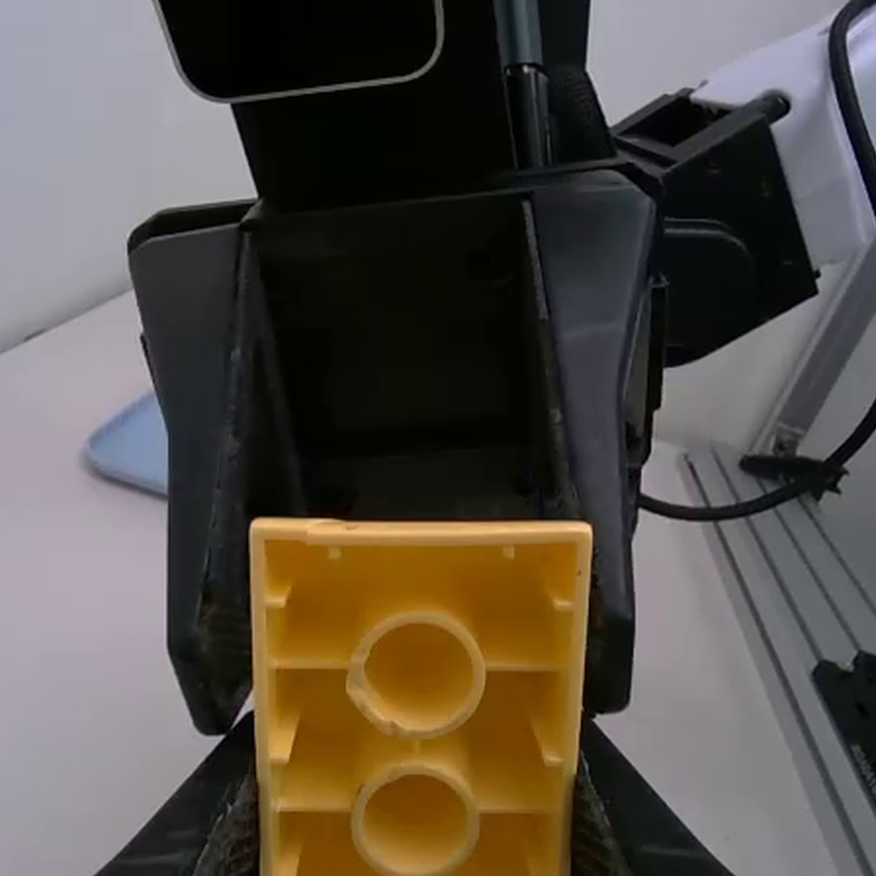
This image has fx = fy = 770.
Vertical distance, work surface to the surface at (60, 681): 0.000 m
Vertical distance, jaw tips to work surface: 0.239 m
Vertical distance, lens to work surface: 0.311 m
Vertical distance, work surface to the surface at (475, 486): 0.243 m
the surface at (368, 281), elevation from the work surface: 0.277 m
